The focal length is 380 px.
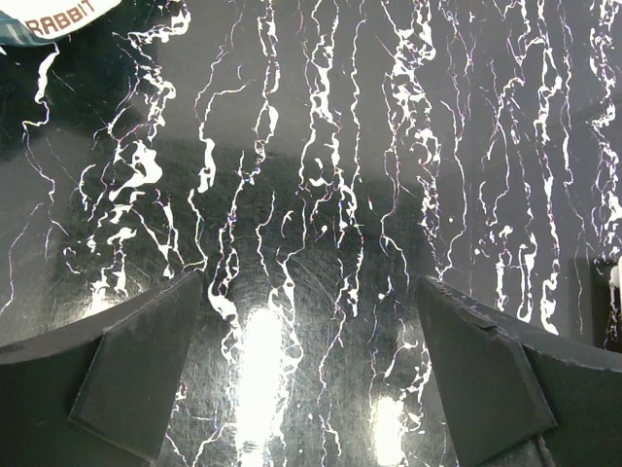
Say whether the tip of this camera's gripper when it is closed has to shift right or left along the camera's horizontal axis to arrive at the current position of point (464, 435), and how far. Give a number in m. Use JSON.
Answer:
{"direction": "right", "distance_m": 0.045}

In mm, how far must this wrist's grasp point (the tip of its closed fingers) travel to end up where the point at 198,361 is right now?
214

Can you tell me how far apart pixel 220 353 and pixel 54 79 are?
0.896 feet

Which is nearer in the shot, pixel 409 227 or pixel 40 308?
pixel 40 308

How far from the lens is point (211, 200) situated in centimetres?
34.6

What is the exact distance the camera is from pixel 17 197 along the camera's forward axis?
29.6 cm

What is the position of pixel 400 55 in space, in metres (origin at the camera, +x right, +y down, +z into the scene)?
(0.105, -0.214, 0.445)

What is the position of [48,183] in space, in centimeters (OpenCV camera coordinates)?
(-21.5, -4.4, 30.5)

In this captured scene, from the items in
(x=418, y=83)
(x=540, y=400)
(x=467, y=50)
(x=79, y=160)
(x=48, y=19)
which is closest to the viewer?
(x=540, y=400)

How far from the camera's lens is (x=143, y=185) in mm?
329

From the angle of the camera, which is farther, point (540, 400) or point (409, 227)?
point (409, 227)

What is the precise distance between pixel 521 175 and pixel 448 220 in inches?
5.30

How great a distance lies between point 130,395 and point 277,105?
33.6cm

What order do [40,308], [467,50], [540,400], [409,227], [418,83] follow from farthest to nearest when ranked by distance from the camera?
[467,50] → [418,83] → [409,227] → [40,308] → [540,400]

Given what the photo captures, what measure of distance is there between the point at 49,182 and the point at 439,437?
0.432 meters

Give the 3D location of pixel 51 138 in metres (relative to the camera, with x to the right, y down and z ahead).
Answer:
(-0.216, -0.082, 0.311)

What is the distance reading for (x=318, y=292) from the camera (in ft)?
1.199

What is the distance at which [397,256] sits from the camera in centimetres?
39.9

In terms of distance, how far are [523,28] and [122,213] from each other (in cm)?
56.9

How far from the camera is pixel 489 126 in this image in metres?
0.473

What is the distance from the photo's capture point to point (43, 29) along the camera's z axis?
0.257 m

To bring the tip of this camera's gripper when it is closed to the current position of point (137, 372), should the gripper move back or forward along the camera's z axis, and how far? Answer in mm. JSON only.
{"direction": "back", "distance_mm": 52}

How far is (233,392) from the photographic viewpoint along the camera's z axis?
1.070ft

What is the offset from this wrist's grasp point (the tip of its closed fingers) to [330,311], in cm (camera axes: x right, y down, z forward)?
(2.0, 5.3, 21.7)

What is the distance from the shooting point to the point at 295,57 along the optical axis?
1.306 feet

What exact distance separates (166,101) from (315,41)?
175 mm

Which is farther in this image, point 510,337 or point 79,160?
point 79,160
